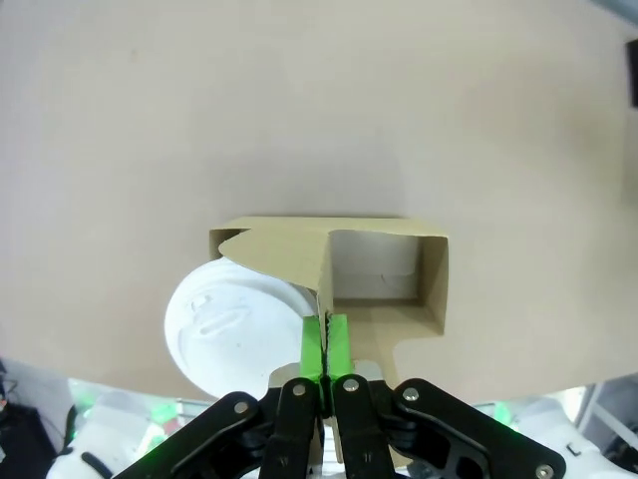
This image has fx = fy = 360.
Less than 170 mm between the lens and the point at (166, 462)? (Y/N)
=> Y
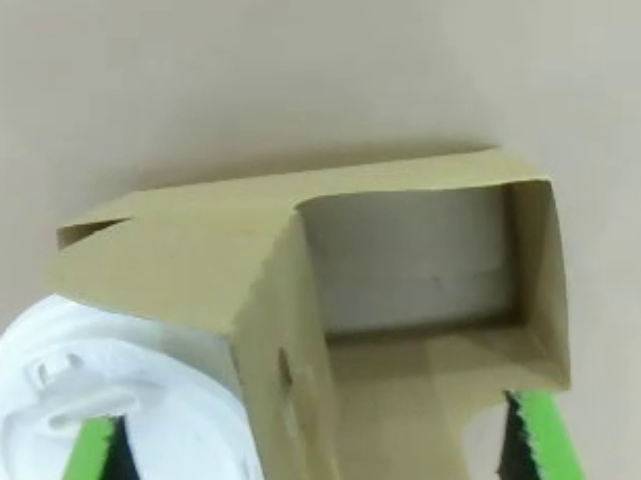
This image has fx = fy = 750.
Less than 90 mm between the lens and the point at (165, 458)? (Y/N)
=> N
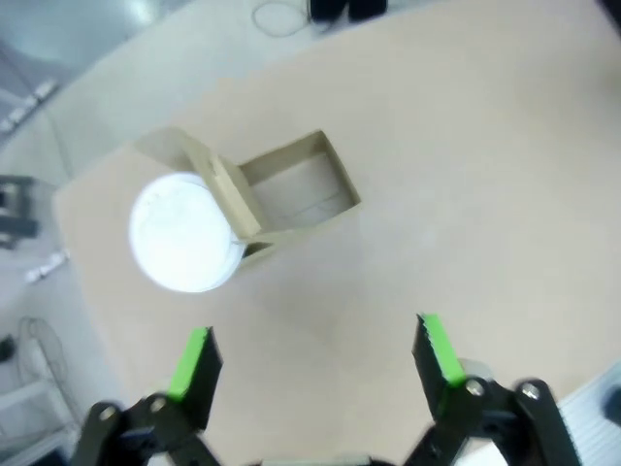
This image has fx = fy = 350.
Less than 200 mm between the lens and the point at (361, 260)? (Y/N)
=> N
